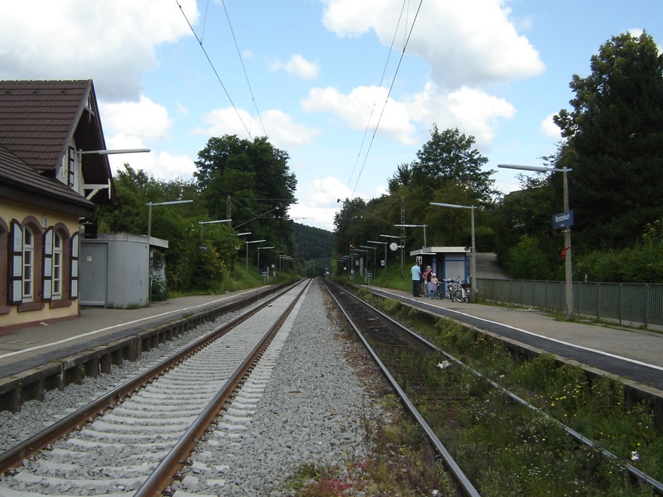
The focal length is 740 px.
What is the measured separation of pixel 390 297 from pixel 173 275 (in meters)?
12.1

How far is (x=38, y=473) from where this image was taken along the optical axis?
6159mm

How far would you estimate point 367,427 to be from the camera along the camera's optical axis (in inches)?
318

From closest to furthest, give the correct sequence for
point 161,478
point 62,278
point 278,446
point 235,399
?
point 161,478, point 278,446, point 235,399, point 62,278

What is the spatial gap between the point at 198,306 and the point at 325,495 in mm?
24499

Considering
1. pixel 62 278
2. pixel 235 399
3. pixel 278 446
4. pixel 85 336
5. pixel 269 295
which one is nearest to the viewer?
pixel 278 446

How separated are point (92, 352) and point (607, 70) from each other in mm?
45561

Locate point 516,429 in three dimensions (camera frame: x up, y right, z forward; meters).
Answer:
(-1.86, 1.90, 7.77)

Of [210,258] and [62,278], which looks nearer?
[62,278]

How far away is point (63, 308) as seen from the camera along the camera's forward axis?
19513 mm

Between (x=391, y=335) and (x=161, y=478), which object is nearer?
(x=161, y=478)

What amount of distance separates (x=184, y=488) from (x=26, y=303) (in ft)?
40.9

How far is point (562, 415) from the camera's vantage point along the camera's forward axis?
8.77 m

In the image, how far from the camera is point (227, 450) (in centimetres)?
714

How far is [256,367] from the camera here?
1305 centimetres

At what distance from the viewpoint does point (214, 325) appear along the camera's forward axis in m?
22.6

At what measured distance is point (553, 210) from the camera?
1894 inches

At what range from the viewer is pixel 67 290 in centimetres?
1981

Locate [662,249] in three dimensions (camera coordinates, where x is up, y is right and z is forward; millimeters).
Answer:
(-41, 11192, 25549)

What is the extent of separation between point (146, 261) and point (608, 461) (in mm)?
22681

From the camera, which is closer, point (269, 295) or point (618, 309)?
point (618, 309)

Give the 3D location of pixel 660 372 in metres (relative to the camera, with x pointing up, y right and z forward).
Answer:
(-1.72, 4.56, 10.54)

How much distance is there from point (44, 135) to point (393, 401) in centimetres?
1423
